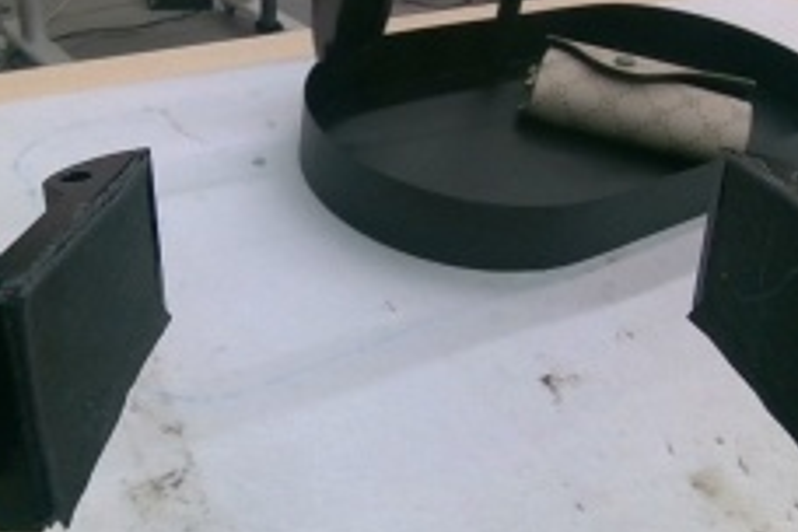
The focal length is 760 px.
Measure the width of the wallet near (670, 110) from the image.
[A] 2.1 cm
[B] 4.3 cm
[B]
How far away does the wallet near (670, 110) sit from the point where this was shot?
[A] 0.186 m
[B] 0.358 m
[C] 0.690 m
[B]
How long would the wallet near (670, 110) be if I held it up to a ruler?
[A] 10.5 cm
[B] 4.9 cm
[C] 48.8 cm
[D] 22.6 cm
[A]
